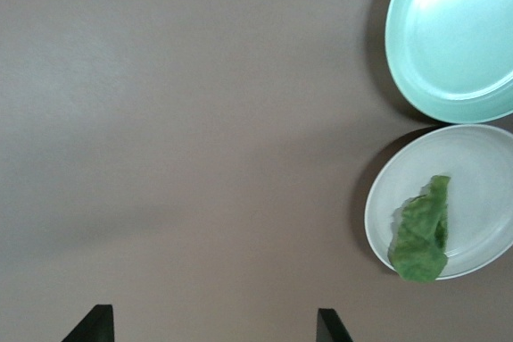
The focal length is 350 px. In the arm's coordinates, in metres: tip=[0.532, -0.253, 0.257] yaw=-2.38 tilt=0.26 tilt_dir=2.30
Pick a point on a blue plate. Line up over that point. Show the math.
Blue plate: at (451, 25)
Going straight down, the gripper lands at: (229, 172)
Offset right in the image ≈ 0.228 m
Offset up in the image ≈ 0.151 m
Image right, in the arm's axes = (cos(yaw), sin(yaw)) = (cos(-2.38), sin(-2.38)) = (-0.724, -0.690)
Image up, in the arm's axes = (-sin(yaw), cos(yaw)) = (0.690, -0.724)
Move = offset right × image right + offset up × image up = 0.228 × (-0.724, -0.690) + 0.151 × (0.690, -0.724) = (-0.061, -0.267) m
Target = tip + move = (0.532, -0.253) + (-0.061, -0.267) = (0.471, -0.520) m
Distance to move = √((-0.061)² + (-0.267)²) = 0.274 m
Lined up already (within 0.02 m)? 0.274 ≥ 0.02, so no
